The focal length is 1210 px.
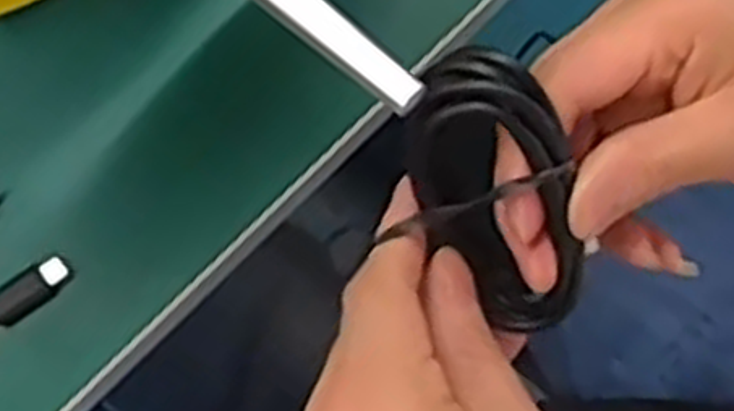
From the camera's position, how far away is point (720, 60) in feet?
0.955

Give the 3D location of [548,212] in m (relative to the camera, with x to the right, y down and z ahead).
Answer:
(0.044, 0.002, 0.290)

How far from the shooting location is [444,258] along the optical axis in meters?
0.305

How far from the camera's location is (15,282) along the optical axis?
1.318 feet

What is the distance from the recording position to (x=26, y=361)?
40.2 cm

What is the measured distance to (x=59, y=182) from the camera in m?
0.411

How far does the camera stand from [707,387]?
0.549 m

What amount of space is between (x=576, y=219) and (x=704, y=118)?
41 mm

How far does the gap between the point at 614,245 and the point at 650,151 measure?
0.100 ft

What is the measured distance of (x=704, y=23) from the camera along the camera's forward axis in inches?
11.38

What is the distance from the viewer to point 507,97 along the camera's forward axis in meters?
0.278

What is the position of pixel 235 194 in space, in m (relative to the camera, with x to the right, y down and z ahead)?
(-0.044, -0.004, 0.414)

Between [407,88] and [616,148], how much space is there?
7.2 centimetres

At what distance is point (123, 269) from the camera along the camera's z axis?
409mm

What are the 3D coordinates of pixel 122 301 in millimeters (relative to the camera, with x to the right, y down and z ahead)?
(-81, 32, 408)

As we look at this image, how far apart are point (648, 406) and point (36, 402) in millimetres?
300
